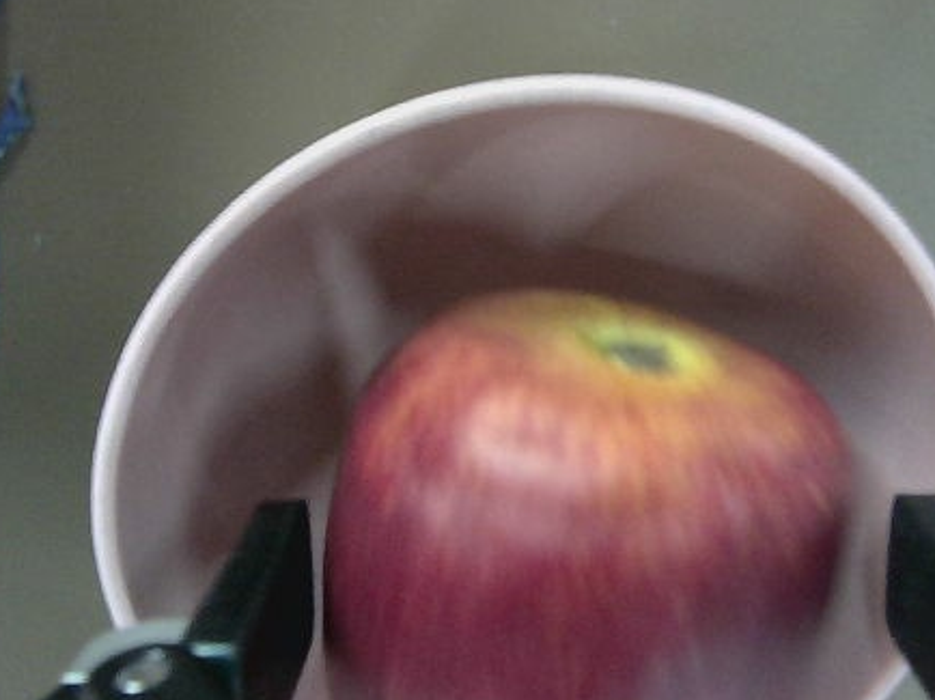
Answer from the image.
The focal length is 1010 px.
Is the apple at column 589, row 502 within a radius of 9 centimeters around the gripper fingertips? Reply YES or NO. YES
